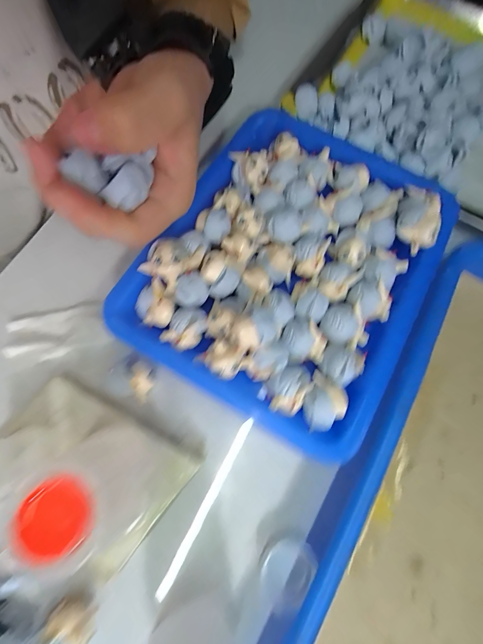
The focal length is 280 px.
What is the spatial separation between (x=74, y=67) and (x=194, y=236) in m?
0.128

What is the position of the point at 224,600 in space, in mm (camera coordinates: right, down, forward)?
(-9, 149, 152)

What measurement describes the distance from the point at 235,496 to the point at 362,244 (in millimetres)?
186

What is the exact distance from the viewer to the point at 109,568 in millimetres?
154

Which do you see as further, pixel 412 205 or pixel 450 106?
pixel 450 106

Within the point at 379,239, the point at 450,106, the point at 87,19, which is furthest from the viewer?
the point at 450,106

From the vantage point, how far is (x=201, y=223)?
0.644 feet

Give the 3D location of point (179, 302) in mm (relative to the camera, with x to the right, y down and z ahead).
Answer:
(-40, -12, 182)

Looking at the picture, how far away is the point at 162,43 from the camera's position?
155 millimetres

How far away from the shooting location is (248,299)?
179mm

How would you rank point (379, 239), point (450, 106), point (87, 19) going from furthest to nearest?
1. point (450, 106)
2. point (379, 239)
3. point (87, 19)

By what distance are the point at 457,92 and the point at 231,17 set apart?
0.652 feet

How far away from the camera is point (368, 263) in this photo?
0.193m

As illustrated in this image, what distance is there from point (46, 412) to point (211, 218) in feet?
0.527

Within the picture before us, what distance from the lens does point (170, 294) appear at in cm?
17.9

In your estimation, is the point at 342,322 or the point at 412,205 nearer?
the point at 342,322

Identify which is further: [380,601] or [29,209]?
[29,209]

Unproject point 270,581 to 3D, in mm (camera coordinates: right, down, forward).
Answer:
(16, 141, 154)

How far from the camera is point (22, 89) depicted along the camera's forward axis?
6.62 inches

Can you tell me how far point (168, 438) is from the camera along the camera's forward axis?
17.3cm

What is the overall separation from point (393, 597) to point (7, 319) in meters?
0.293

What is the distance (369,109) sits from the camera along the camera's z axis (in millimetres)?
238

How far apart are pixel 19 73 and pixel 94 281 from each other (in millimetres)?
124
